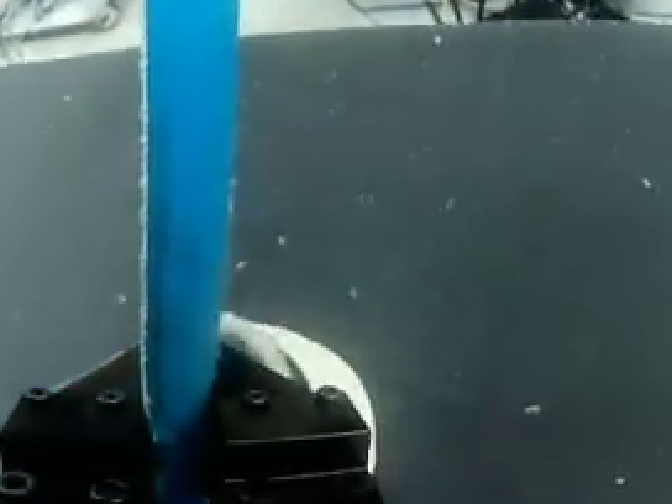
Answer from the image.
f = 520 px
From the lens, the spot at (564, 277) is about 0.16 meters away.
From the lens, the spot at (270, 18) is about 1.23 meters away.
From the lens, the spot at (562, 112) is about 0.17 meters away.
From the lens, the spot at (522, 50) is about 0.18 meters away.
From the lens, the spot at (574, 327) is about 0.15 meters away.
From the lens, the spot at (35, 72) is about 0.32 meters away.
